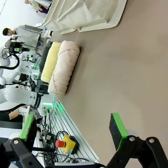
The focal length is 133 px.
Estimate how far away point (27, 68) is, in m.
2.279
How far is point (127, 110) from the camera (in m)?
0.248
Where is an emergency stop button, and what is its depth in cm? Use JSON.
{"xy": [63, 143], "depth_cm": 60.1}
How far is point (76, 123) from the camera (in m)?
0.404
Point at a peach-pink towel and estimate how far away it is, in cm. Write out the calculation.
Position in the image: (64, 67)
Opposite edges: (55, 94), (72, 42)
Size in pixels = sqrt((72 - 55)^2 + (94 - 42)^2) = 55 px
Actual size ≈ 21.3 cm
Distance = focal length * actual size / size in pixels = 133 * 21.3 / 55 = 51.5 cm
